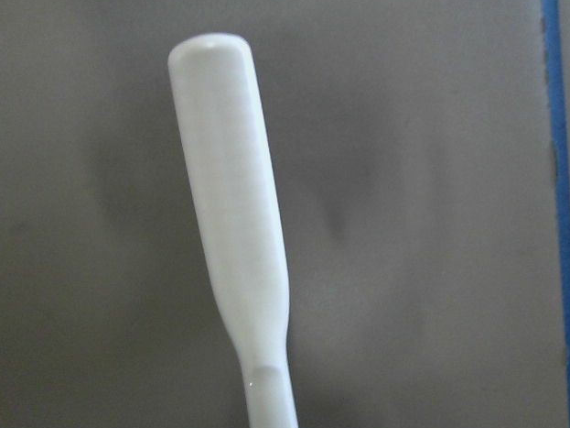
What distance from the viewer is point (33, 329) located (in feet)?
0.85

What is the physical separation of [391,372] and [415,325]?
0.115 ft

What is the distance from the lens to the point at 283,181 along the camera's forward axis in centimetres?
25.4

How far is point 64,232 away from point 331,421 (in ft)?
0.68

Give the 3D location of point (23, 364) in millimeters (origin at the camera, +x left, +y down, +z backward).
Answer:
(163, 94, -264)

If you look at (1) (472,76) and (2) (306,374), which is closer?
(1) (472,76)

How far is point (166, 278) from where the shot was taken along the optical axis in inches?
10.22

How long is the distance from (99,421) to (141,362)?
49 mm

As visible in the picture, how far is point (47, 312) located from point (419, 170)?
24.4cm

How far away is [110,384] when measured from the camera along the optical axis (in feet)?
0.88

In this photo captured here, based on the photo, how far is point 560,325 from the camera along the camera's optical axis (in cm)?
27.8

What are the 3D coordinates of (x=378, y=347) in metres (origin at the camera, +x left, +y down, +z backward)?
(-0.060, 0.086, -0.274)

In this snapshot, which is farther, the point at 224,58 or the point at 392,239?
the point at 392,239

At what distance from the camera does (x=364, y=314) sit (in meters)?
0.27

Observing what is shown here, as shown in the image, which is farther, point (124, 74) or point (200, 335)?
point (200, 335)

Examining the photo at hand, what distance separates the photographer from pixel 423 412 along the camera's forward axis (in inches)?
11.11

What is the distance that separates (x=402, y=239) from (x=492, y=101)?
98 millimetres

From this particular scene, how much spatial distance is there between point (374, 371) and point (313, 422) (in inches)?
2.07

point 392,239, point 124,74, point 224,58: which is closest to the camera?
point 224,58

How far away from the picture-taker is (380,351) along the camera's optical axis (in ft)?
0.90

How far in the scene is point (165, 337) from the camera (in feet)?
0.87

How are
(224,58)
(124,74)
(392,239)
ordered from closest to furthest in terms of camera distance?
(224,58)
(124,74)
(392,239)

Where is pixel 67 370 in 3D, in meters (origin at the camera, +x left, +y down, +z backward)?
(0.137, 0.098, -0.266)
